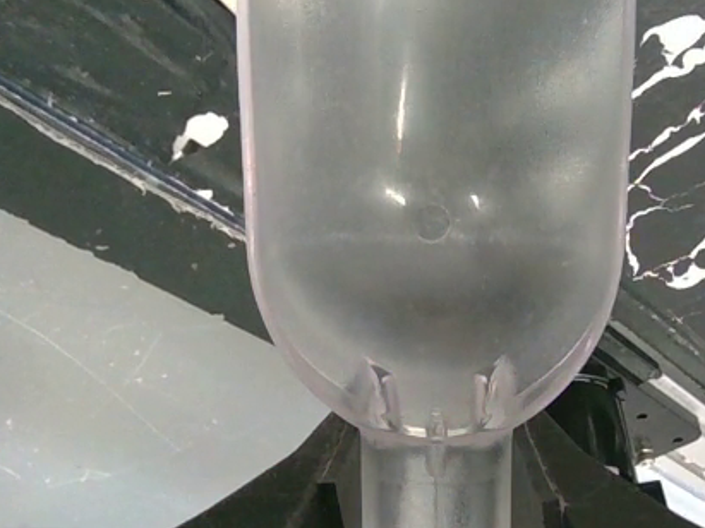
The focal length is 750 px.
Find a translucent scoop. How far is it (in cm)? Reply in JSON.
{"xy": [439, 0], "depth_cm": 10.5}
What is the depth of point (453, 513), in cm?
11.3
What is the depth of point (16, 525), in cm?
51.6
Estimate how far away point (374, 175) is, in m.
0.108
